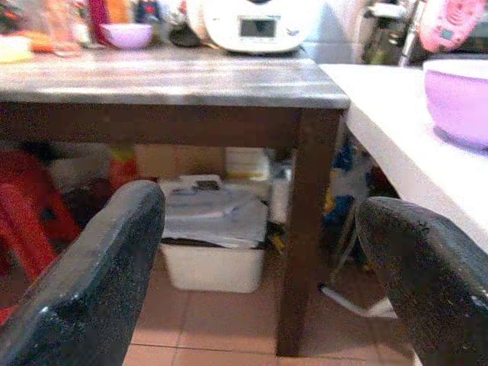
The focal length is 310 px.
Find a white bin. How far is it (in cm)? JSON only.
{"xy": [217, 258], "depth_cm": 91.9}
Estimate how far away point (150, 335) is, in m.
0.885
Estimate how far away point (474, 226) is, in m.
0.183
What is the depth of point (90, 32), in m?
0.953
